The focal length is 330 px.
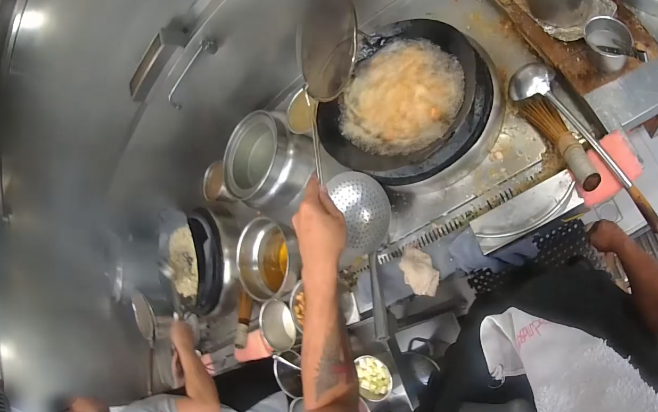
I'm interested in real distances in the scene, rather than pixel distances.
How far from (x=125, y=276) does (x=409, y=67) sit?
1838mm

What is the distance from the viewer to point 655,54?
0.440 metres

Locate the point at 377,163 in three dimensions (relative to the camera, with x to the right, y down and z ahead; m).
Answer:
(0.119, -0.107, 0.812)

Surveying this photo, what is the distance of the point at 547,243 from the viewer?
120.0 centimetres

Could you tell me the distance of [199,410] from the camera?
2.496 ft

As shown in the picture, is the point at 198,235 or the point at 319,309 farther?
the point at 198,235

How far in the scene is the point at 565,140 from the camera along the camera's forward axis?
0.558 metres

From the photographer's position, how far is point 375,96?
822mm

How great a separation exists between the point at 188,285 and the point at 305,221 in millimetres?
1214

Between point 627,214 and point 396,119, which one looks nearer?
point 396,119

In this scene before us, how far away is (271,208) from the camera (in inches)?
47.29

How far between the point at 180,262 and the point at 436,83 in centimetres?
136.0

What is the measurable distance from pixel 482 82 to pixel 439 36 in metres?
0.166

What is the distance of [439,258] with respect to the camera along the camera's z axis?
2.321 ft

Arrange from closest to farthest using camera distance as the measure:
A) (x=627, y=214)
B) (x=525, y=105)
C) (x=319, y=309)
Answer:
(x=319, y=309) → (x=525, y=105) → (x=627, y=214)

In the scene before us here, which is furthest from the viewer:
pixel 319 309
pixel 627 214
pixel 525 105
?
pixel 627 214

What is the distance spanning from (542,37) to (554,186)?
43.1cm

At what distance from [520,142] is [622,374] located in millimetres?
709

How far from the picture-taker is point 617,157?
0.484 metres

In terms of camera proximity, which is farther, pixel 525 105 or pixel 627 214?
pixel 627 214

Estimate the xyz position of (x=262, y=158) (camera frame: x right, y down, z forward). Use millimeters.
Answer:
(-247, -174, 1171)

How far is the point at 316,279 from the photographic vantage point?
1.427 ft

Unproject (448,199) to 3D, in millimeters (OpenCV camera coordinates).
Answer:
(317, -21, 833)
